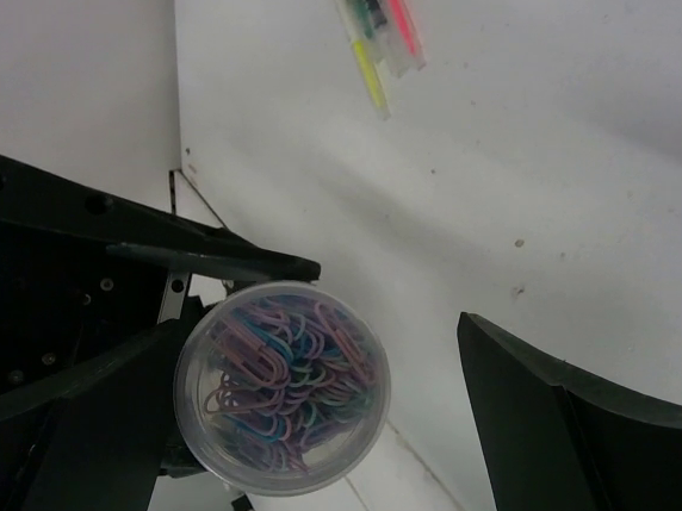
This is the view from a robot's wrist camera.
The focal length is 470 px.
Tell me the distance from the camera to point [94, 64].
The camera is separated from point [94, 64] by 23.0 inches.
From the camera's point of view, is point [235, 155] or point [81, 179] farther away?
Comparing how far point [81, 179] and point [235, 155] are from the camera, the farther is point [81, 179].
What's the z-distance of point [166, 89] from the camera?
Measured from the camera, point [166, 89] is 25.5 inches away.
Quick check: how far is point [78, 442] from point [395, 176]?
The estimated distance from point [395, 176] to point [78, 442] is 10.2 inches.
